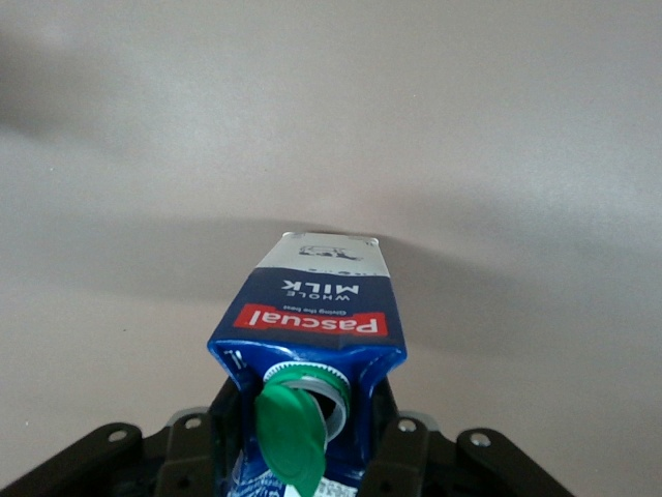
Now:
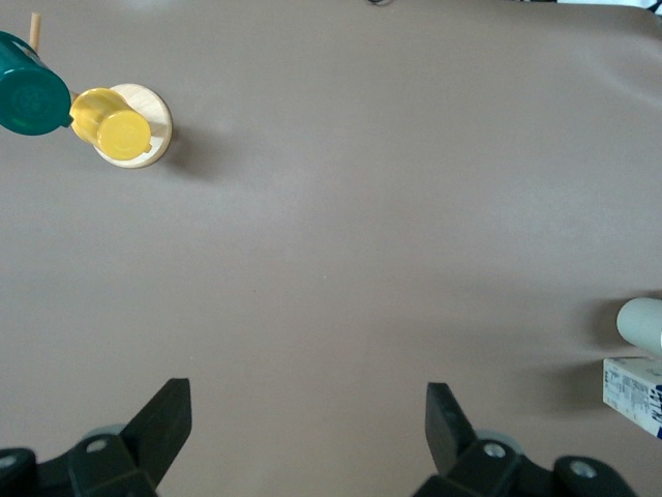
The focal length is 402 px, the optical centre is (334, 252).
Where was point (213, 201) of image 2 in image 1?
[40, 171]
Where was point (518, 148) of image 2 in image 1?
[599, 117]
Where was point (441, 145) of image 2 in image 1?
[460, 99]
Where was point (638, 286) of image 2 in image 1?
out of view
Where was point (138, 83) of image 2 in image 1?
out of view
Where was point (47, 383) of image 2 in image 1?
out of view
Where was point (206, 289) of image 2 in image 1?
[37, 321]
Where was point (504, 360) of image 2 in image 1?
hidden
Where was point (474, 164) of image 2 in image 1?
[515, 139]
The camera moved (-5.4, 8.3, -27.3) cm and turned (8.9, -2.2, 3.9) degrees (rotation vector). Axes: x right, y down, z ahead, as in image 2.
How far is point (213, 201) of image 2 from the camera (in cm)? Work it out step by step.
Match in image 1: (40, 171)
Lens distortion: small
Corrected for the turn = (40, 171) rotated by (-8.9, 2.2, -3.9) degrees = (65, 254)
Shift in x = 65 − 213 = -148 px
Pixels from centre = 65 − 334 = -269 px
Depth = (focal length × move right − pixels from centre × move ahead) / shift = (402 × (-5.4) − (-269) × (-27.3)) / (-148) = (-2170.8 − 7343.7) / (-148) = -9514.5 / (-148) = 64.3 cm
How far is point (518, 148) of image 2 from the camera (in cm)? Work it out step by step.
Match in image 1: (599, 117)
Lens distortion: small
Corrected for the turn = (599, 117) rotated by (-8.9, 2.2, -3.9) degrees = (602, 163)
Shift in x = 602 − 518 = 84 px
Pixels from centre = 602 − 334 = 268 px
Depth = (focal length × move right − pixels from centre × move ahead) / shift = (402 × (-5.4) − 268 × (-27.3)) / 84 = (-2170.8 − (-7316.4)) / 84 = 5145.6 / 84 = 61.3 cm
